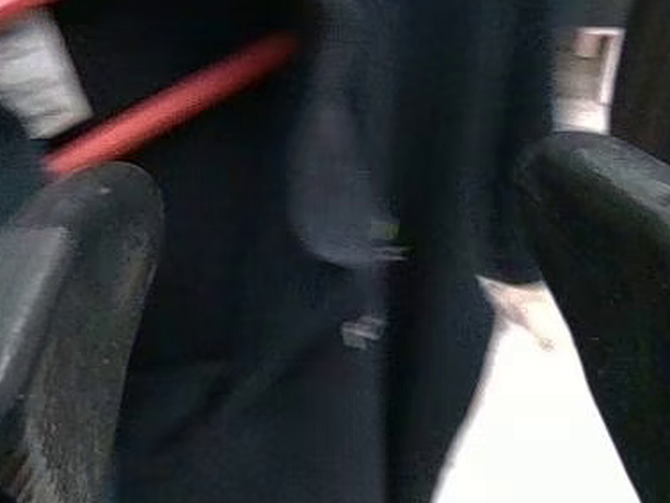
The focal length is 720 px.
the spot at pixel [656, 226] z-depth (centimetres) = 7
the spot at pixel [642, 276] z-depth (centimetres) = 8
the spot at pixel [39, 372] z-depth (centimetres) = 6
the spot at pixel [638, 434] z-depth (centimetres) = 8
